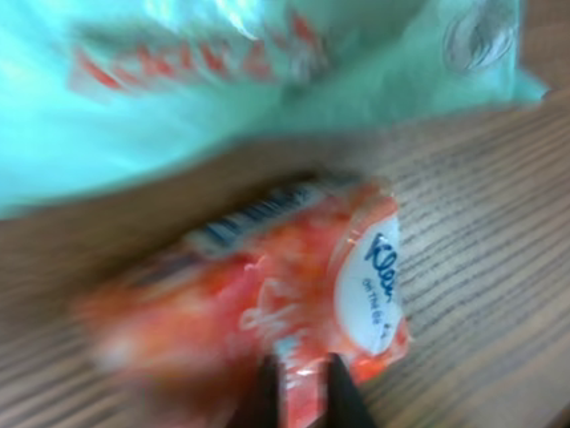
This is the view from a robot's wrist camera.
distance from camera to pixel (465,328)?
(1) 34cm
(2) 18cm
(2) 18cm
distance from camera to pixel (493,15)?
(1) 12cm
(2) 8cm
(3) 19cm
(2) 8cm
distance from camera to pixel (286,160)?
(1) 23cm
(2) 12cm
(2) 12cm
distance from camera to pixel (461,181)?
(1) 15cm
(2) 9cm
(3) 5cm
(1) 15cm
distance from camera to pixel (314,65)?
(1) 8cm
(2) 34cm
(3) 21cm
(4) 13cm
(1) 8cm
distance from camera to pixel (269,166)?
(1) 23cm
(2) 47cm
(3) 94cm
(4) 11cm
(4) 11cm
